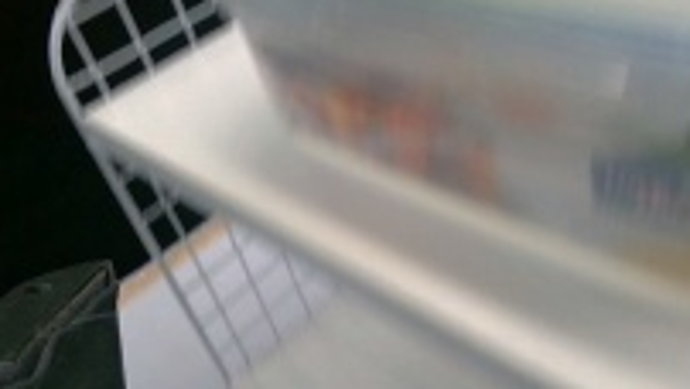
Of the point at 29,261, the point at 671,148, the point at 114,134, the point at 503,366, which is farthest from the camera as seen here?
the point at 29,261

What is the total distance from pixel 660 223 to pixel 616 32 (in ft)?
0.14

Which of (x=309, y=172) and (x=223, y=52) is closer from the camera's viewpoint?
(x=309, y=172)

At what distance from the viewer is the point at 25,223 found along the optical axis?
4.158 feet

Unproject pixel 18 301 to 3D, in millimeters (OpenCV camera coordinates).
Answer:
(-37, 12, 85)

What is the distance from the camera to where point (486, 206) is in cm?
20.0

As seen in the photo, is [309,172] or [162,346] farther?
[162,346]

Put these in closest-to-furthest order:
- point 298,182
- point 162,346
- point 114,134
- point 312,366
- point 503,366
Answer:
point 503,366 < point 298,182 < point 114,134 < point 312,366 < point 162,346

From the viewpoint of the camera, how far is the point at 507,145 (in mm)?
179

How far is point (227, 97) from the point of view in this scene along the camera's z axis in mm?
308

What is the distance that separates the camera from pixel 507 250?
0.19 meters

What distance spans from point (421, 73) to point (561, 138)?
0.04m

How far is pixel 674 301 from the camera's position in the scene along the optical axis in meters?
0.16

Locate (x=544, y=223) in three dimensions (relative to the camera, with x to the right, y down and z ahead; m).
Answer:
(0.050, 0.008, 0.186)

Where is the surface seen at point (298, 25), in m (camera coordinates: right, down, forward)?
(-0.013, -0.048, 0.220)

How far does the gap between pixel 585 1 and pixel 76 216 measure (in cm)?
128.4

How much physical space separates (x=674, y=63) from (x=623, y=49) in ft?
0.03

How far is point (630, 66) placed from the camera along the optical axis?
0.461ft

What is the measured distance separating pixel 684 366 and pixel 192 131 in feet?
0.66

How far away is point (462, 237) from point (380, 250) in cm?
2.3

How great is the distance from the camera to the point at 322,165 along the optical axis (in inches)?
9.82

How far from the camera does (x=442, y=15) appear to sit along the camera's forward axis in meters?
0.17

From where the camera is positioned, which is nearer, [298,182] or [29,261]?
[298,182]
